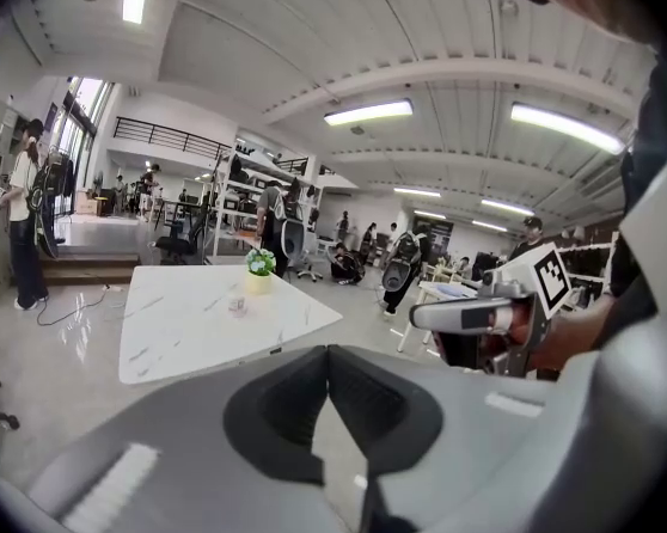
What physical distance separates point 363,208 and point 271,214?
408.7 centimetres

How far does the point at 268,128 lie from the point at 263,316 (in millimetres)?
3619

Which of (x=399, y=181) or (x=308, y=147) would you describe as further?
(x=399, y=181)

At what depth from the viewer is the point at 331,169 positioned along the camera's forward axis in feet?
14.567

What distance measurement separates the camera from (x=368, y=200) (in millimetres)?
5350

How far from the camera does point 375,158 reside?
344.9cm

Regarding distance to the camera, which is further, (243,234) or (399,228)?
(399,228)

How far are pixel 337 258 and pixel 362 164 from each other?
256.2cm

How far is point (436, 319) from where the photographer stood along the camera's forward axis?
17.5 centimetres

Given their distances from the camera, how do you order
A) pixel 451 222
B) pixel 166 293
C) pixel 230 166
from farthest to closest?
pixel 451 222 → pixel 230 166 → pixel 166 293

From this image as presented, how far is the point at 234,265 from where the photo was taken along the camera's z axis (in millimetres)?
960

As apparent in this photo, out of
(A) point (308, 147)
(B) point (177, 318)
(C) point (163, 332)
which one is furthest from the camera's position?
(A) point (308, 147)

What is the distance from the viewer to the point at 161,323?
1.159ft

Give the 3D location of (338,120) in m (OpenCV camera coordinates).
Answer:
(0.104, -1.913, 1.937)

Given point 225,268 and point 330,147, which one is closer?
point 225,268

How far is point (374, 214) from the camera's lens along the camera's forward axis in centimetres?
532.0

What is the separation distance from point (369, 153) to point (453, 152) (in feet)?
5.613

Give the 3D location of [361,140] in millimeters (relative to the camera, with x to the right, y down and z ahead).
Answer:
(585, -2445, 3029)

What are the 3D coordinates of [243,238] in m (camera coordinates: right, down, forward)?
(-1.390, -0.430, 2.537)

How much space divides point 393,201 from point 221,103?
489.7cm

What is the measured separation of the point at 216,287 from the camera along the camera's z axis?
66.0 centimetres

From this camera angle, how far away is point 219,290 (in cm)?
63.9

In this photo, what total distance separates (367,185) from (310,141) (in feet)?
7.565
